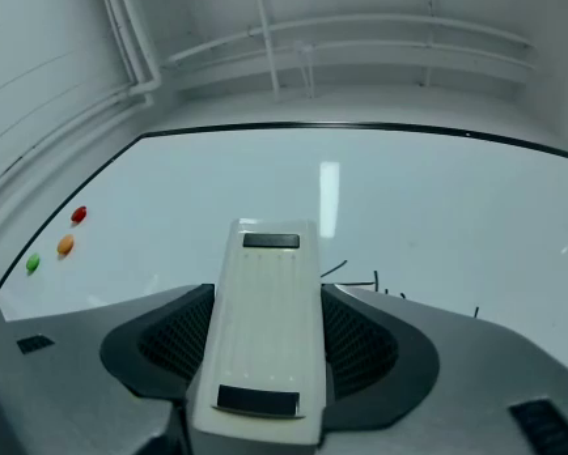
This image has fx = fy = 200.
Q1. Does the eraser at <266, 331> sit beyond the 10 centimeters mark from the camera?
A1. No.

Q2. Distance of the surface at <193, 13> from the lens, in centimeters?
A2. About 123 centimeters.

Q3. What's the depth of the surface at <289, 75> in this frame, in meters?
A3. About 1.57 meters.

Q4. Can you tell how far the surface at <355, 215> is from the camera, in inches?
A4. About 6 inches.

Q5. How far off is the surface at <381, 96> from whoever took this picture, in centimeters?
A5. About 130 centimeters.

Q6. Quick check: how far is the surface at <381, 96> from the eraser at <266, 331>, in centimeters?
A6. About 182 centimeters.

